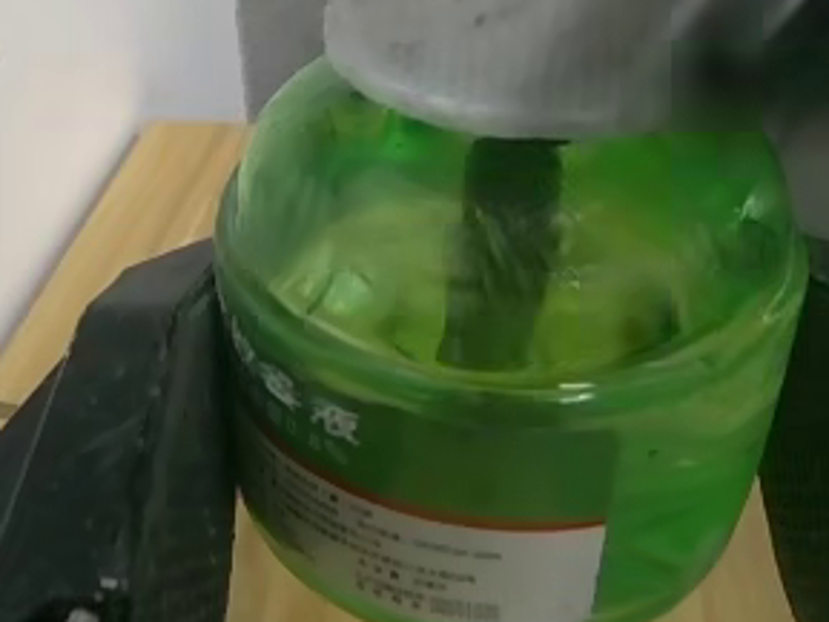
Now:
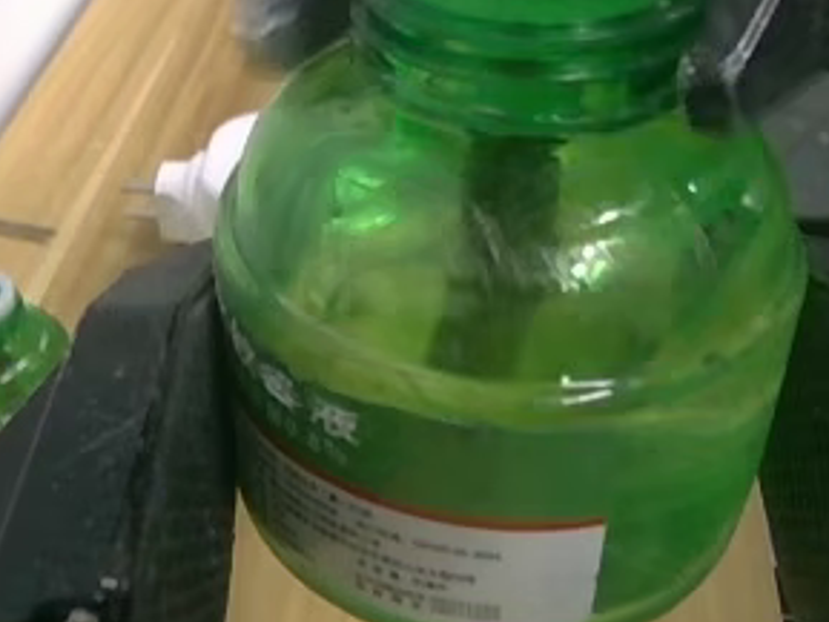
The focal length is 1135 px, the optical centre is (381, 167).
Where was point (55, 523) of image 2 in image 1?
on the gripper
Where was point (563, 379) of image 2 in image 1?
moved
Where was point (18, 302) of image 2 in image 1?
hidden
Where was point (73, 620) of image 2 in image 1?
on the gripper
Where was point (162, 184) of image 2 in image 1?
hidden
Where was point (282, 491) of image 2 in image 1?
on the gripper
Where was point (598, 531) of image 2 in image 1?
on the gripper
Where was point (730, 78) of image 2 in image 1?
on the gripper
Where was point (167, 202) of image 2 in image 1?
hidden
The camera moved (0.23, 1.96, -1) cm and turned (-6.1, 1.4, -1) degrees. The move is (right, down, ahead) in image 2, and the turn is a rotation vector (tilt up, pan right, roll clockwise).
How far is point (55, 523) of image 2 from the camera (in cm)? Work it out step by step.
In image 1: it moves with the camera, so can't triangulate
Depth ≈ 6.2 cm
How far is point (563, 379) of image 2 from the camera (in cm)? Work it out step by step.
In image 1: it moved, so can't triangulate
Depth ≈ 6.8 cm
